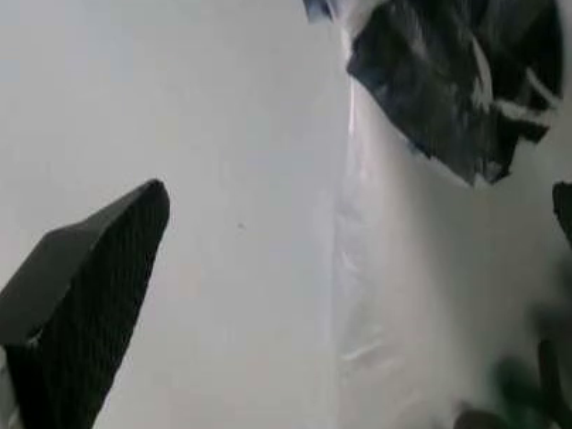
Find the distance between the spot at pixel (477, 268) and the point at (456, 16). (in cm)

7 cm

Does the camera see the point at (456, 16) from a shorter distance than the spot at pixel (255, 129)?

yes

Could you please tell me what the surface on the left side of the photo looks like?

A plain, smooth, whitish surface.

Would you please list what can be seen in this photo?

There is a crumpled black piece of material, some clear plastic film, a pale surface, blurry dark and green shapes at the lower right, and dark gripper fingers at the edges.

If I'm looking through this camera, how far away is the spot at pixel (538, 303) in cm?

15 cm

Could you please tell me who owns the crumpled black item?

I'm sorry, but the photo doesn't show who owns it, so I can't tell.

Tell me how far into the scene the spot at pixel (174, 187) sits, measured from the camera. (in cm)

26 cm

